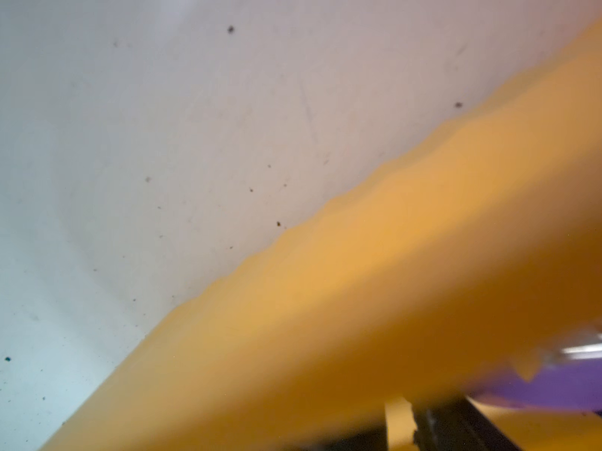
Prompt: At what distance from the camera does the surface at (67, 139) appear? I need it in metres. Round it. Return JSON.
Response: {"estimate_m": 0.08}

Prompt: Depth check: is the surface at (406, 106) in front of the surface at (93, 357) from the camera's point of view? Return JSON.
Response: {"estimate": true}

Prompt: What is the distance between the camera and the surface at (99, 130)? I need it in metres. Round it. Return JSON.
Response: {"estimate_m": 0.08}

